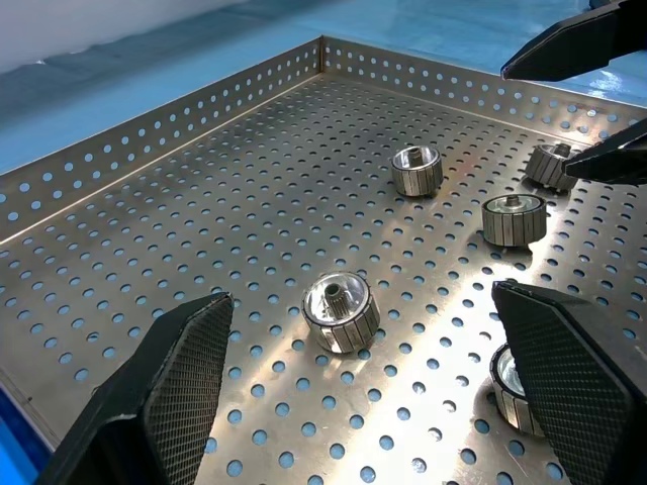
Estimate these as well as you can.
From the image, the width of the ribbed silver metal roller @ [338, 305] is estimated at 1.4 inches.
